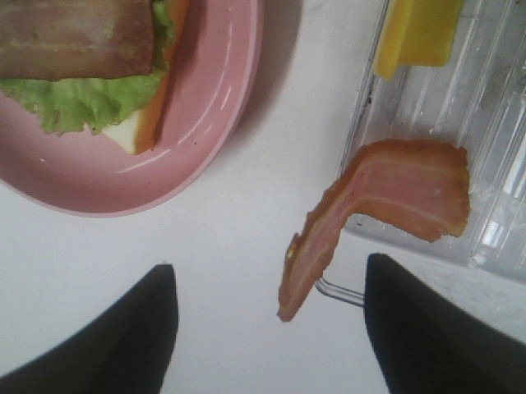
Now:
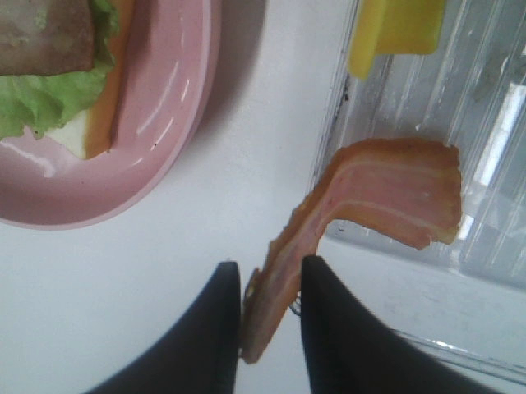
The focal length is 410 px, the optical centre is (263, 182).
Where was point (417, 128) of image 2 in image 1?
[430, 132]
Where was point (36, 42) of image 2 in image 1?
[103, 49]
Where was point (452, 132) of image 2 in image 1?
[461, 136]
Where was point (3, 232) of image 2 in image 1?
[48, 223]
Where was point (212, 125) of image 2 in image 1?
[247, 127]
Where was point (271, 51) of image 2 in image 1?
[303, 62]
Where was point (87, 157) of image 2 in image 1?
[136, 152]
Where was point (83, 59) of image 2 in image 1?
[144, 65]
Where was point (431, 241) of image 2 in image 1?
[442, 235]
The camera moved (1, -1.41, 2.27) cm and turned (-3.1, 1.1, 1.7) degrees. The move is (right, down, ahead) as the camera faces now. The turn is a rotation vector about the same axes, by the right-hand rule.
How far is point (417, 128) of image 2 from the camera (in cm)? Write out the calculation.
Same point in image 1: (430, 132)
Lens distortion: small
Without the rotation = (430, 132) rotated by (3.1, -1.1, -1.7) degrees = (420, 105)
Disparity in y = 105 - 128 = -23 px
Pixels from centre = 105 - 182 = -77 px
Depth = (focal length * move down - pixels from centre * move ahead) / disparity = (410 * (-1.41) - (-77) * 2.27) / (-23) = (-578.1 - (-174.79)) / (-23) = -403.31 / (-23) = 17.5 cm
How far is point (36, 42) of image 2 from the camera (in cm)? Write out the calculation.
Same point in image 1: (103, 49)
Lens distortion: small
Without the rotation = (103, 49) rotated by (3.1, -1.1, -1.7) degrees = (86, 28)
Disparity in x = 86 - 36 = 50 px
Pixels from centre = 86 - 263 = -177 px
Depth = (focal length * move right - pixels from centre * move ahead) / disparity = (410 * 1 - (-177) * 2.27) / 50 = (410 - (-401.79)) / 50 = 811.79 / 50 = 16.2 cm
